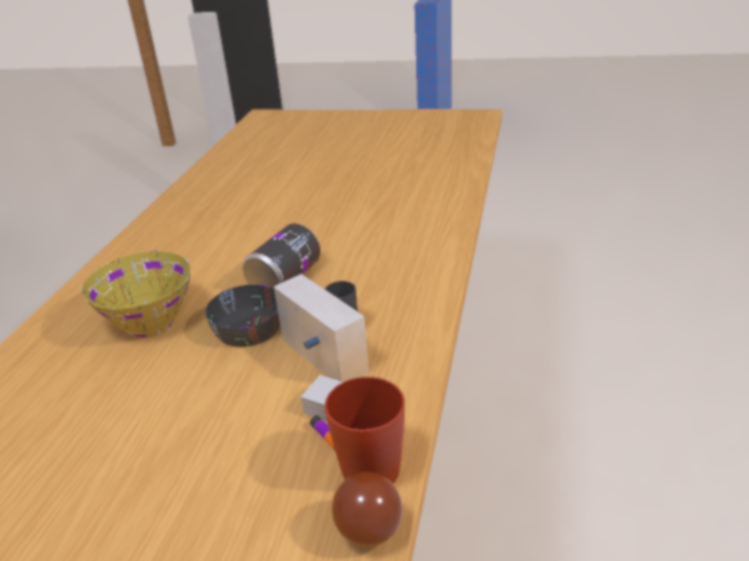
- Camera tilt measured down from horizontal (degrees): 32
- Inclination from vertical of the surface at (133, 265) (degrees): 23
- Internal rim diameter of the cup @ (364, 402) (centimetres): 7.4
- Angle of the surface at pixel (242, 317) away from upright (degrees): 89
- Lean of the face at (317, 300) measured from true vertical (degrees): 90
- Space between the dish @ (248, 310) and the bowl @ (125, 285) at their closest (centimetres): 3.4
